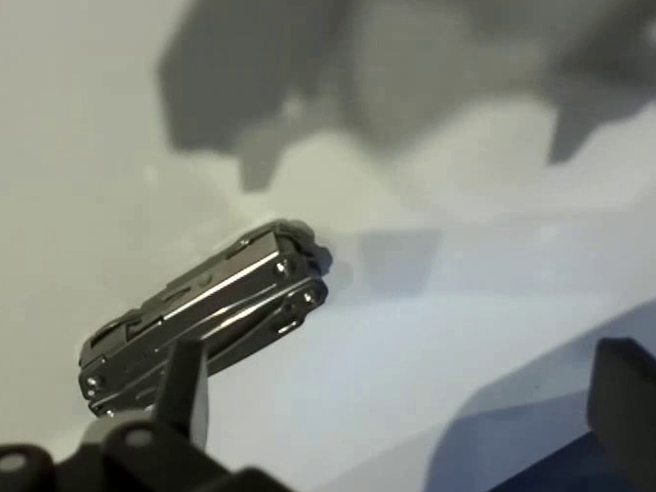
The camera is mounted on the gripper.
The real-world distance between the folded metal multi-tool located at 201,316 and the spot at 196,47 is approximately 84 mm.
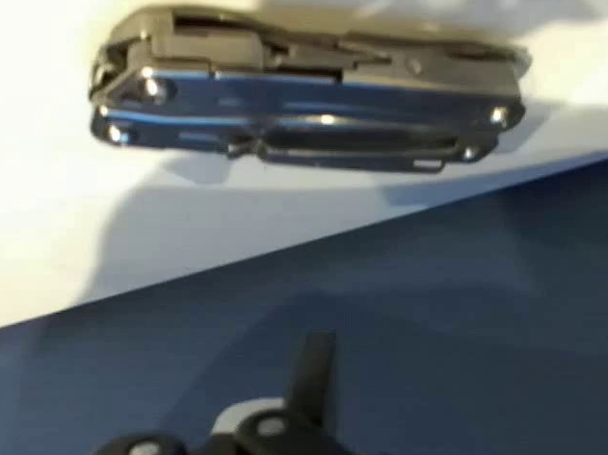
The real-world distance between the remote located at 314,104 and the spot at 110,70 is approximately 43 mm.
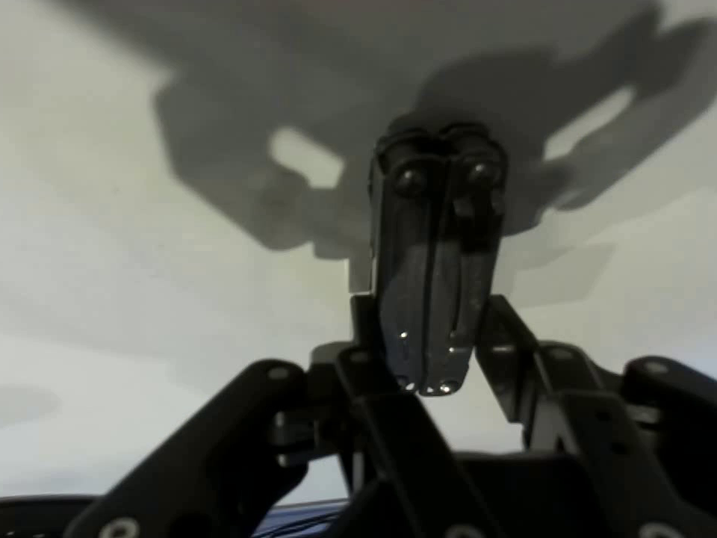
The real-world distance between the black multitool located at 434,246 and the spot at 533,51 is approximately 51 mm.
